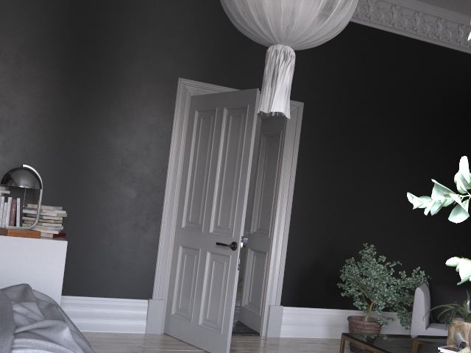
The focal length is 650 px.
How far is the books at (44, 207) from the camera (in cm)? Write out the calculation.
Edge pixels: (26, 206), (62, 209)
Real size ~ 31.6 cm
Size in pixels = sqrt((62 - 26)**2 + (209 - 206)**2) = 36 px
Distance from the camera = focal length * real size / size in pixels = 650 * 31.6 / 36 = 570.6 cm
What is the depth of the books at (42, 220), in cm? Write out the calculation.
Edge pixels: (22, 219), (62, 220)
Real size ~ 35.3 cm
Size in pixels = sqrt((62 - 22)**2 + (220 - 219)**2) = 40 px
Distance from the camera = focal length * real size / size in pixels = 650 * 35.3 / 40 = 573.6 cm
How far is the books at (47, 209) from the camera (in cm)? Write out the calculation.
Edge pixels: (23, 209), (66, 212)
Real size ~ 37.8 cm
Size in pixels = sqrt((66 - 23)**2 + (212 - 209)**2) = 43 px
Distance from the camera = focal length * real size / size in pixels = 650 * 37.8 / 43 = 571.4 cm
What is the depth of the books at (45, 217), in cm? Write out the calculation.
Edge pixels: (22, 217), (62, 219)
Real size ~ 34.8 cm
Size in pixels = sqrt((62 - 22)**2 + (219 - 217)**2) = 40 px
Distance from the camera = focal length * real size / size in pixels = 650 * 34.8 / 40 = 565.5 cm
